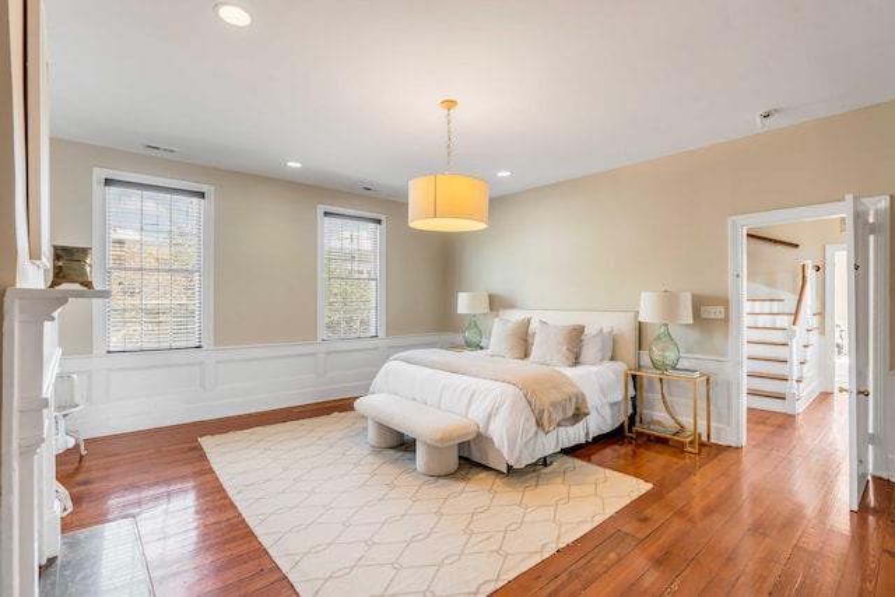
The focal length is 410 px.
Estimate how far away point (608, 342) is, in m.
4.27
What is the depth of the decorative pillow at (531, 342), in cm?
476.6
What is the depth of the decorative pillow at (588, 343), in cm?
420.7
